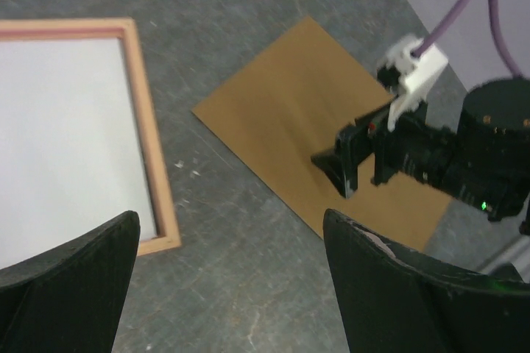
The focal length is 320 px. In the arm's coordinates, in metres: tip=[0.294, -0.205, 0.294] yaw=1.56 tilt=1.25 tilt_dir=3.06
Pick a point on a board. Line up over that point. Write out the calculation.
Board: at (41, 159)
Spot straight below the gripper: (182, 267)
Offset right in the image ≈ -0.180 m
Offset up in the image ≈ 0.125 m
Image right, in the arm's axes = (cos(yaw), sin(yaw)) = (cos(1.56), sin(1.56)) = (0.011, 1.000)
Image up, in the arm's axes = (-sin(yaw), cos(yaw)) = (-1.000, 0.011)
Move = offset right * image right + offset up * image up = -0.180 * (0.011, 1.000) + 0.125 * (-1.000, 0.011) = (-0.127, -0.179) m
Target = tip + move = (0.294, -0.205) + (-0.127, -0.179) = (0.167, -0.384) m
Distance to move = sqrt((-0.127)^2 + (-0.179)^2) = 0.219 m
Lined up to begin with (within 0.02 m)? 0.219 >= 0.02, so no
